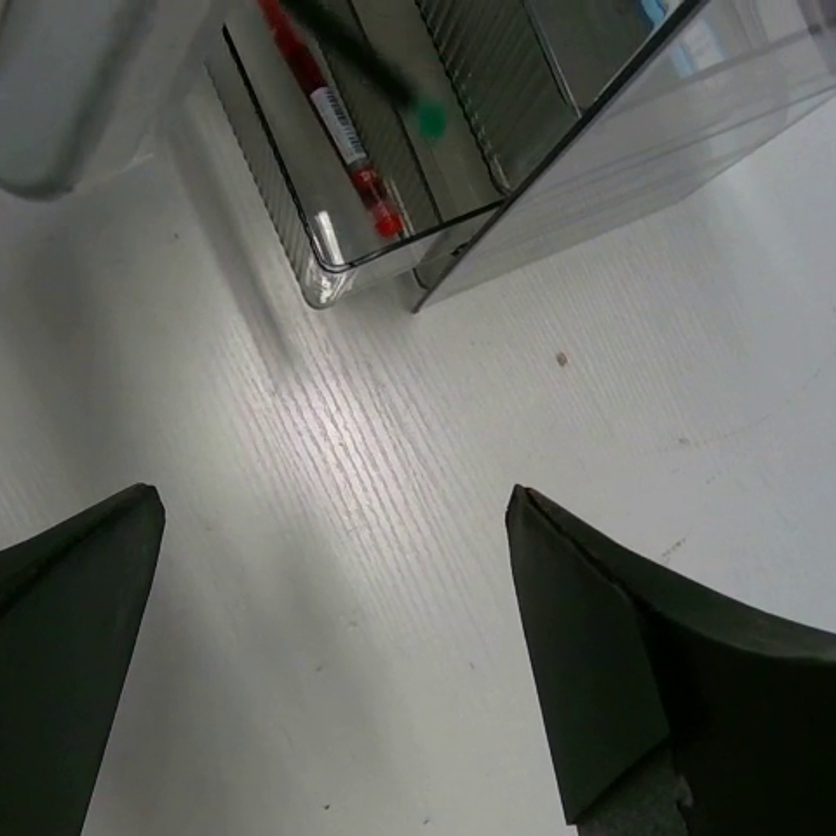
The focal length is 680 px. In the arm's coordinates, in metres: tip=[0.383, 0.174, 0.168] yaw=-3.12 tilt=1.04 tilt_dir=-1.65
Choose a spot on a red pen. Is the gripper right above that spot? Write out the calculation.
Red pen: at (337, 126)
Where the gripper would land: (287, 513)
Error right in the picture ≈ 0.010 m
Error up in the picture ≈ 0.140 m
Picture right, in the arm's axes = (cos(yaw), sin(yaw)) = (cos(-3.12), sin(-3.12)) = (-1.000, -0.022)
Picture up, in the arm's axes = (-sin(yaw), cos(yaw)) = (0.022, -1.000)
Move = error right · picture right + error up · picture up = 0.010 · (-1.000, -0.022) + 0.140 · (0.022, -1.000) = (-0.007, -0.140) m
Goal = tip + move = (0.383, 0.174) + (-0.007, -0.140) = (0.376, 0.034) m
Distance to move = √((-0.007)² + (-0.140)²) = 0.140 m
Lined up (within 0.02 m)? 0.140 ≥ 0.02, so no
